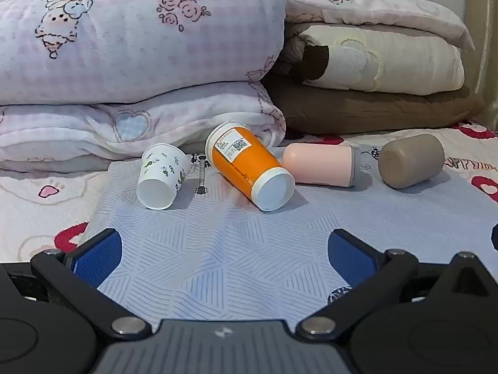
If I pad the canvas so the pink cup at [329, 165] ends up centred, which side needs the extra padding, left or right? right
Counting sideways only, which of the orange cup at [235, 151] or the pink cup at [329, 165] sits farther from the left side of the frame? the pink cup
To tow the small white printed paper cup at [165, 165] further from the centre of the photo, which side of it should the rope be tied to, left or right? left
